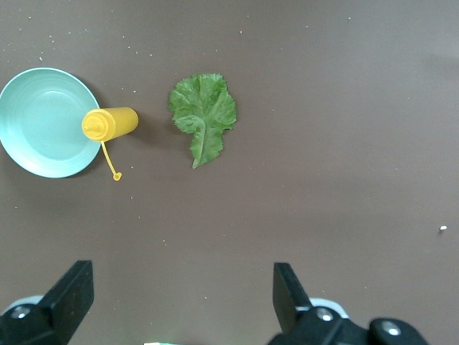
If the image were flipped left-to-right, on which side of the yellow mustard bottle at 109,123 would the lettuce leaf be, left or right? left
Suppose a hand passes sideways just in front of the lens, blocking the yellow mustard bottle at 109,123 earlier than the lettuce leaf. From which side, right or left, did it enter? left
